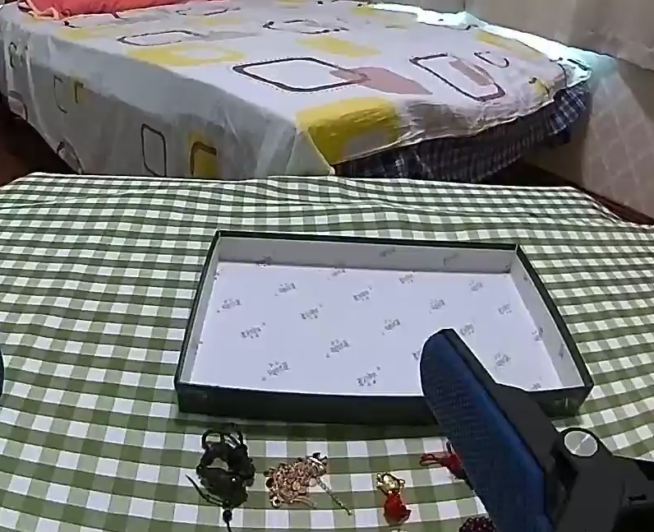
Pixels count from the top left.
In camera coordinates, the shallow dark-rimmed box at <378, 401> has a depth of thirty-five centimetres.
The estimated distance from the green-and-white checked table at <66, 257> to the bed at <255, 76> is fifty-five centimetres.
Between the shallow dark-rimmed box at <378, 401> and the black ornament at <223, 467>, the distance is twelve centimetres.
Comparing the bed at <255, 76> and the green-and-white checked table at <66, 257>, the more distant object is the bed.
Out of the small red charm at <392, 496> and the spot at pixel <541, 81>, closest to the camera is the small red charm at <392, 496>.
The straight-line distance between the small red charm at <392, 496> and the spot at pixel <541, 81> is one hundred forty-three centimetres.
By my estimate, the black ornament at <223, 467> is thirty-three centimetres from the camera.
